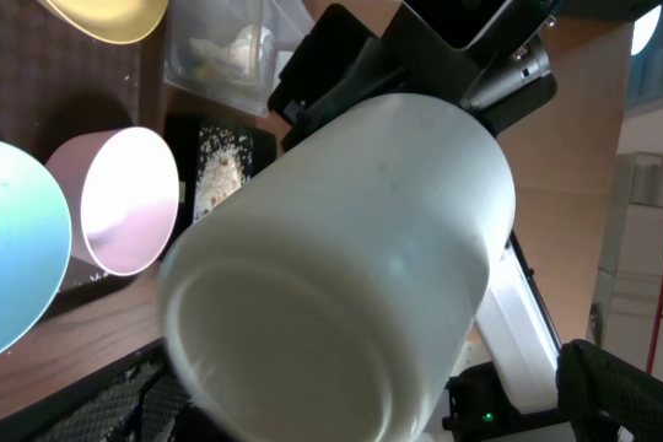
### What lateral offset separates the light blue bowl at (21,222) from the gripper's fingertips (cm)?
21.5 left

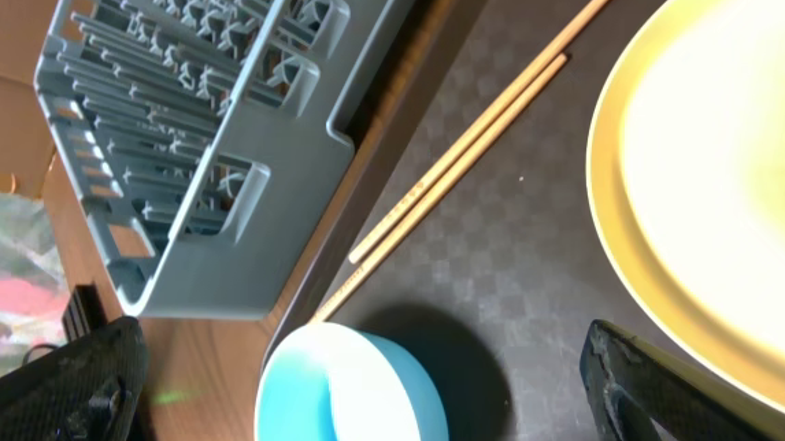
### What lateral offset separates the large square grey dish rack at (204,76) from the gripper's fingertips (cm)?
15.0 left

